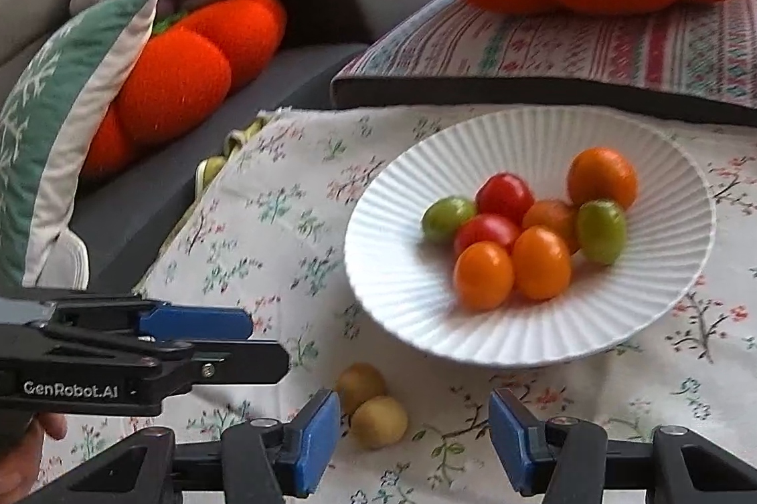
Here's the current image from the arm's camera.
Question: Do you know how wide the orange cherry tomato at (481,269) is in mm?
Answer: 30mm

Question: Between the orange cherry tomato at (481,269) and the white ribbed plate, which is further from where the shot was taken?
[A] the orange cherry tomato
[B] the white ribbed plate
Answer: [B]

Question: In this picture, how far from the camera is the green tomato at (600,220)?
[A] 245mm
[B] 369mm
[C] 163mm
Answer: [A]

